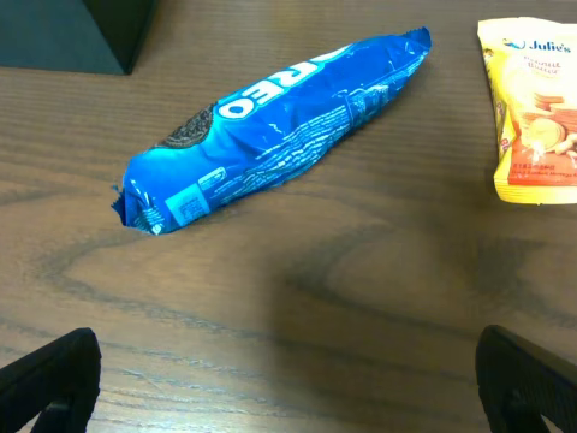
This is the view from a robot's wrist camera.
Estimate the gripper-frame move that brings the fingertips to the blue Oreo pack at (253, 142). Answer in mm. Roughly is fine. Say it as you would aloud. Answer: left: fifteen millimetres, up: twenty-four millimetres, forward: one hundred eighteen millimetres
